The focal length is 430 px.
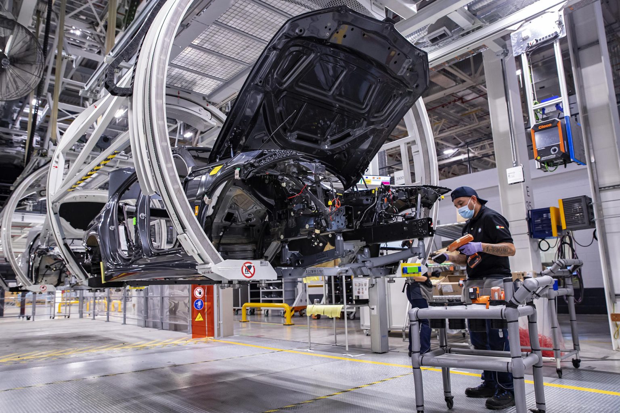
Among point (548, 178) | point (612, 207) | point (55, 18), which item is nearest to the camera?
point (612, 207)

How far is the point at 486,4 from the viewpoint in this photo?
16.7 feet

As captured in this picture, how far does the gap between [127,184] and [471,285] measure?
3.87 metres

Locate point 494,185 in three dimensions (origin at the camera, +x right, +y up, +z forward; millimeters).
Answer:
(5231, 602, 12234)

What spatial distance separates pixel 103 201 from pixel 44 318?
52.8ft

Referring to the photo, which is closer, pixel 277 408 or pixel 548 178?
pixel 277 408

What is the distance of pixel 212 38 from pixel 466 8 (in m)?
3.03

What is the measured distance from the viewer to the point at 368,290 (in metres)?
7.18

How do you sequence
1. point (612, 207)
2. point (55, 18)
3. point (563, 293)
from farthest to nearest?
point (55, 18) > point (612, 207) > point (563, 293)

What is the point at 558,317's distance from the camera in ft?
36.7

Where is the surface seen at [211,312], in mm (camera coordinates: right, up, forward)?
(-2042, -2201, 8953)

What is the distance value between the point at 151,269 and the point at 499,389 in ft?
10.3

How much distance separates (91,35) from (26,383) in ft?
20.4

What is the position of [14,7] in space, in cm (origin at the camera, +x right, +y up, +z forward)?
(-472, 319, 689)

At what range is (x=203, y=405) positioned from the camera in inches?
144

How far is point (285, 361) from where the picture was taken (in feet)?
19.1

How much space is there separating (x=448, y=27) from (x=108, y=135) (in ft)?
26.6

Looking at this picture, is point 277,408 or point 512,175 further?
point 512,175

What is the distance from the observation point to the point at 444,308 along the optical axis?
2.87 metres

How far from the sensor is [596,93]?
6375 millimetres

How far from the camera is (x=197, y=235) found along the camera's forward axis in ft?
9.00

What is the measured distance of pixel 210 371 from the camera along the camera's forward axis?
5.24m

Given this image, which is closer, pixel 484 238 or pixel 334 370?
pixel 484 238
